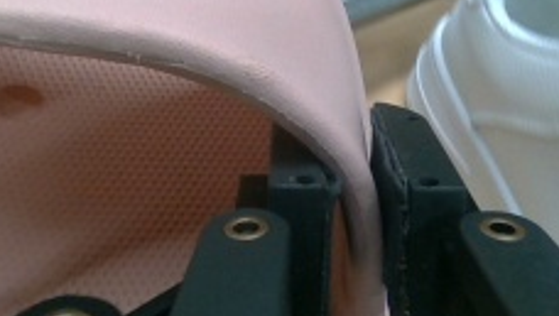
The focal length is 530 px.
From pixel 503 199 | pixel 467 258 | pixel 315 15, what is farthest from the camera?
pixel 503 199

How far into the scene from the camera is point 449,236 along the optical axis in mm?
78

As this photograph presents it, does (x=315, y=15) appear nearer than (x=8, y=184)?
Yes

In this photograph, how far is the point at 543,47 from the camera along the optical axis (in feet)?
0.551

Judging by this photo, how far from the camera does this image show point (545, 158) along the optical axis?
0.169m

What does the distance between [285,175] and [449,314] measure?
3.3cm

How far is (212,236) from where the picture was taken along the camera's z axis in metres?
0.074

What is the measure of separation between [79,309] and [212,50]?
0.040m

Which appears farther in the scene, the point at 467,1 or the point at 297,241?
the point at 467,1

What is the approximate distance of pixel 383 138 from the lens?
0.320 ft

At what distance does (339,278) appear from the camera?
0.324ft

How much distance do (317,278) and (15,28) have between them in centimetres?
5.5

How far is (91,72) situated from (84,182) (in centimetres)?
3.1

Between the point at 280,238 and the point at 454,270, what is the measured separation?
0.026 metres

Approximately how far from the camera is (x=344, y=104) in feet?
0.310

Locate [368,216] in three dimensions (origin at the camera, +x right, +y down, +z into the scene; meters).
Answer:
(0.016, 0.010, 0.091)

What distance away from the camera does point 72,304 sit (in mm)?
66

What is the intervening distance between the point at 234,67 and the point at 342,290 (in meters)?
0.046

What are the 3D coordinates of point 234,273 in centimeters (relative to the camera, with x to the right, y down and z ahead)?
(-0.5, 1.4, 6.6)

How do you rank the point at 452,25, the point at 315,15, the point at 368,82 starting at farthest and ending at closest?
1. the point at 368,82
2. the point at 452,25
3. the point at 315,15

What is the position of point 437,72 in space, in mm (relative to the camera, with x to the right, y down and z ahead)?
(69, -37, 227)

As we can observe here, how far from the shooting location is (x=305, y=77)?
0.088m

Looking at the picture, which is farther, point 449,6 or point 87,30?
point 449,6
